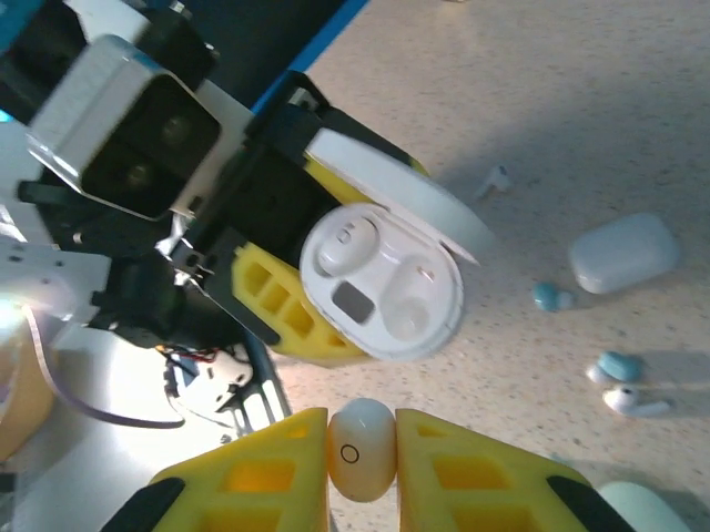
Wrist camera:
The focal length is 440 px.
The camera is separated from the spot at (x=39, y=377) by 25.7 inches.
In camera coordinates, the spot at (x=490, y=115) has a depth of 15.7 inches.
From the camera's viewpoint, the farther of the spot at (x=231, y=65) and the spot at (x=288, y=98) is the spot at (x=231, y=65).
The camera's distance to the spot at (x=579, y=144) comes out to 13.4 inches.
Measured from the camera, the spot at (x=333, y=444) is 3.4 inches away.
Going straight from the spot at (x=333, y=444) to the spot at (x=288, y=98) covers 5.7 inches.
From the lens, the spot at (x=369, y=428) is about 3.4 inches away.
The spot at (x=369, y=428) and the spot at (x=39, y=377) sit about 29.9 inches from each other.
